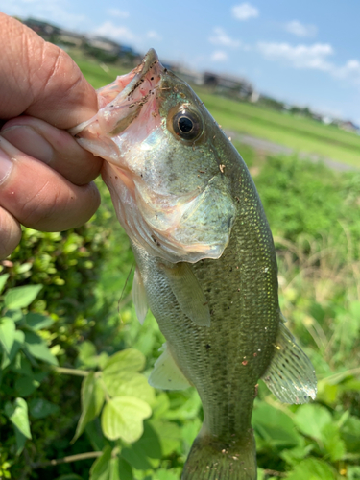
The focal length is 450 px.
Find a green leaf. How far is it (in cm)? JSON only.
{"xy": [89, 402], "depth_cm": 26.3}
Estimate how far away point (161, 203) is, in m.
0.207
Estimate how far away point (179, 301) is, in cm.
22.3
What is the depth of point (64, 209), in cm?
20.5
